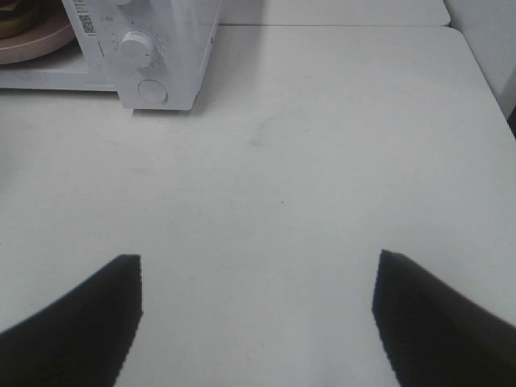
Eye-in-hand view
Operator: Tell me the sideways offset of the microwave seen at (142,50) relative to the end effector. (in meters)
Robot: left by 0.119 meters
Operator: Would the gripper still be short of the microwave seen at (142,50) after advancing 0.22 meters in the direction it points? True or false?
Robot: true
